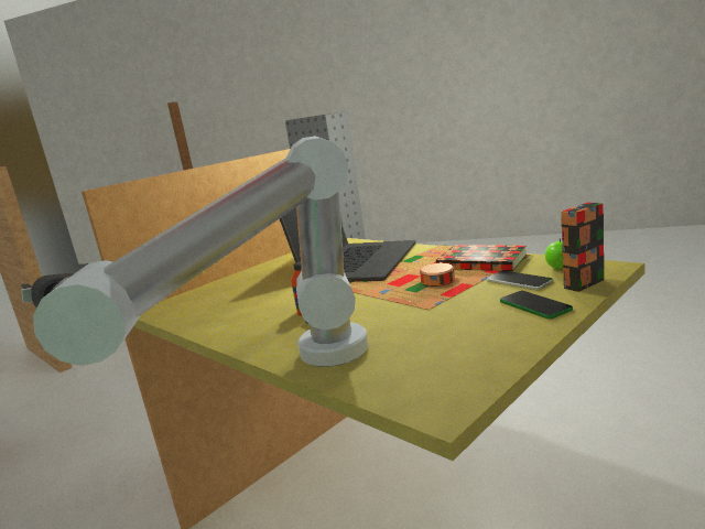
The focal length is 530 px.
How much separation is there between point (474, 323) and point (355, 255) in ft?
2.088

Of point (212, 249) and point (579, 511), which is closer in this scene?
point (212, 249)

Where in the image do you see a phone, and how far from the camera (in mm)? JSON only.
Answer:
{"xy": [537, 304], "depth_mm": 1078}

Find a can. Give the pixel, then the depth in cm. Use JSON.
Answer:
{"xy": [437, 274], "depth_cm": 127.7}

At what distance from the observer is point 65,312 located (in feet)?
2.028

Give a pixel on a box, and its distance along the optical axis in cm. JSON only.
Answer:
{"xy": [583, 246], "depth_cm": 111.1}

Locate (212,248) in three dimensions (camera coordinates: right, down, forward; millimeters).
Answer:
(-201, -23, 751)

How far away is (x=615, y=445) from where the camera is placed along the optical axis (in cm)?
173.3

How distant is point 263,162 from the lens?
1726 millimetres

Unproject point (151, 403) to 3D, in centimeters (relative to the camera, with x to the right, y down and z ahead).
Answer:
(-58.4, 40.5, 152.8)

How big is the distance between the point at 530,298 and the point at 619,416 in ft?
3.490

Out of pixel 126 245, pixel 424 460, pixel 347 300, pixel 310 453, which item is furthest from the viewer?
pixel 310 453

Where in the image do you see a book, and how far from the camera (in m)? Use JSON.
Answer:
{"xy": [484, 257], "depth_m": 1.373}

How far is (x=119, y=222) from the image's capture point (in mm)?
1414

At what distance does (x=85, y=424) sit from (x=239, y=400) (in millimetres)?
1088

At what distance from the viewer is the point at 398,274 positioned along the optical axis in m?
1.420

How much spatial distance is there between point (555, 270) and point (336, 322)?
62.1cm

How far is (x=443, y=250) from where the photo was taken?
1.578 metres

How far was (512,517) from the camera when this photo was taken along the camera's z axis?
4.952 feet

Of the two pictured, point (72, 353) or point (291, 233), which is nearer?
point (72, 353)

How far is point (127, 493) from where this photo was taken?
1.873m
